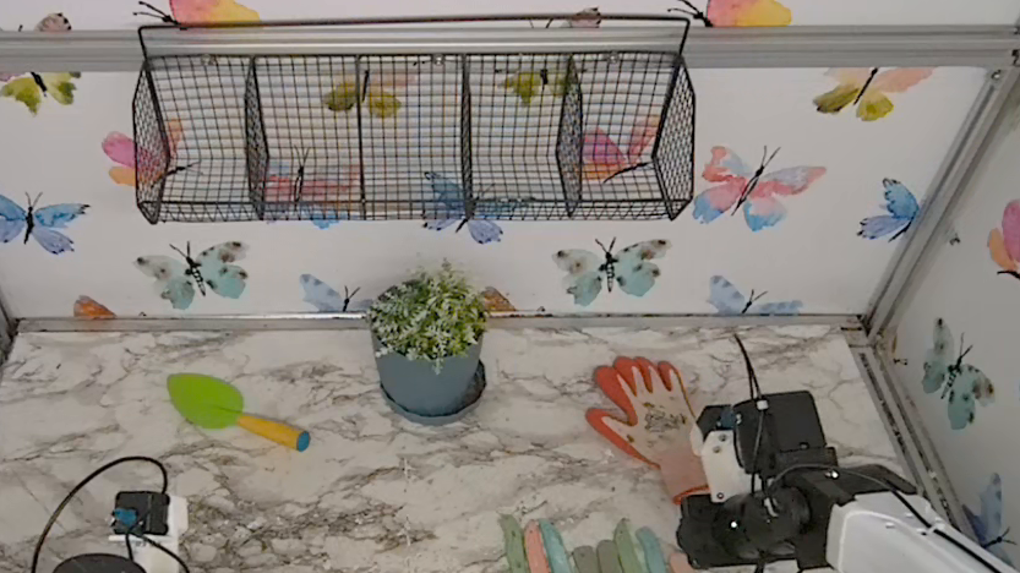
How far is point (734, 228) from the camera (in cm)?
116.8
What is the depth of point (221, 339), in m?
1.222
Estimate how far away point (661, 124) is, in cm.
99.6
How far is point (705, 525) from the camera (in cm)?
83.4
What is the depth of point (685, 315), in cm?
128.0
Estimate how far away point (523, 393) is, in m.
1.160
